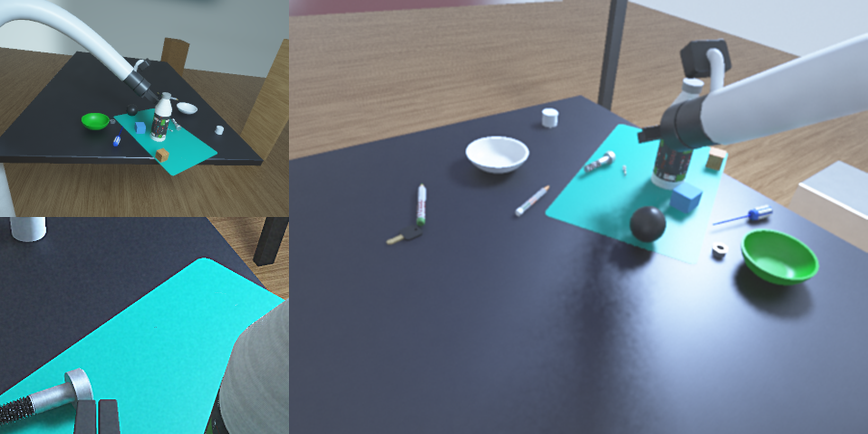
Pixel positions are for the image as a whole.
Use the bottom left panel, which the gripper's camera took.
Distance from the fingertips to the bolt located at (x=36, y=402): 95mm.
Getting the TCP in line with the cap takes 58mm to the left and 77mm up.
In the pointing direction, the distance still to close between the jaws and the cap is 226mm.
